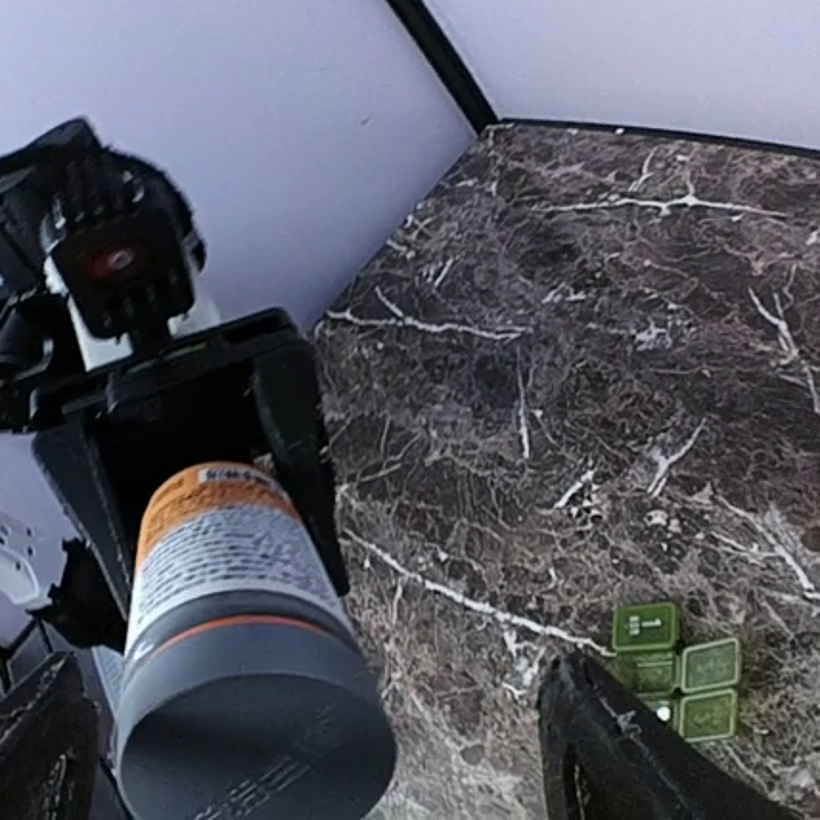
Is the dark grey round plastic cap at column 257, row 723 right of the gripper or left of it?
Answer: left
